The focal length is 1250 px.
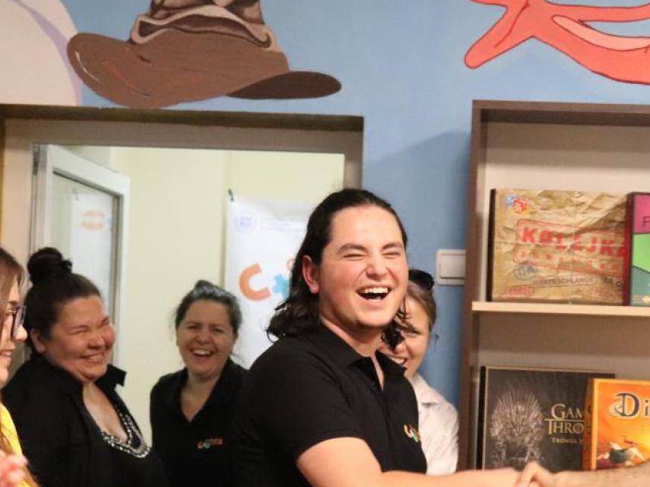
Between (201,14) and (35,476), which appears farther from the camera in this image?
(201,14)

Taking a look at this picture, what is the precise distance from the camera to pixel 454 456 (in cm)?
347

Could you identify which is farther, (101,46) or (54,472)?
(101,46)

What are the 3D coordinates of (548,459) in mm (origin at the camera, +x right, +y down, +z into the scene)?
(635, 613, 3482)

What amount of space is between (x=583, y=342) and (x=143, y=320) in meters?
1.56

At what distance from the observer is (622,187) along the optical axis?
3.69m

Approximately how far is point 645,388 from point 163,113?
1.69 metres

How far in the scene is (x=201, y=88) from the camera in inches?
152

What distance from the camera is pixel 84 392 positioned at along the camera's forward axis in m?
3.37

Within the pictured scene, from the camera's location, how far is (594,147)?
372 centimetres

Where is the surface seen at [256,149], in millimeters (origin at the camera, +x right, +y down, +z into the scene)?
(-217, -297, 4036)

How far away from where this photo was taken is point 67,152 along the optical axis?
13.7 ft

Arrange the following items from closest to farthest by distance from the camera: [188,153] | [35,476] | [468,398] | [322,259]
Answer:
[322,259] → [35,476] → [468,398] → [188,153]

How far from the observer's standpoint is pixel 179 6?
389 centimetres

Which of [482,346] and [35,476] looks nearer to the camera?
[35,476]

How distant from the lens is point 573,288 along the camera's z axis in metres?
3.48

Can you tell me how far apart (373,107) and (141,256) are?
1162 mm

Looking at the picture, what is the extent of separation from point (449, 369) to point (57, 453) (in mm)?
1182

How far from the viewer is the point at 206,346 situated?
3838mm

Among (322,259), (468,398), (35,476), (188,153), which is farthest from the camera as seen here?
(188,153)

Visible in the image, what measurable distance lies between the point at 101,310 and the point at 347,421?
174cm

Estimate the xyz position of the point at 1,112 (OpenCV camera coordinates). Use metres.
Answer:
(-1.02, -0.41, 4.08)

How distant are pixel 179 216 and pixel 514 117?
123 cm
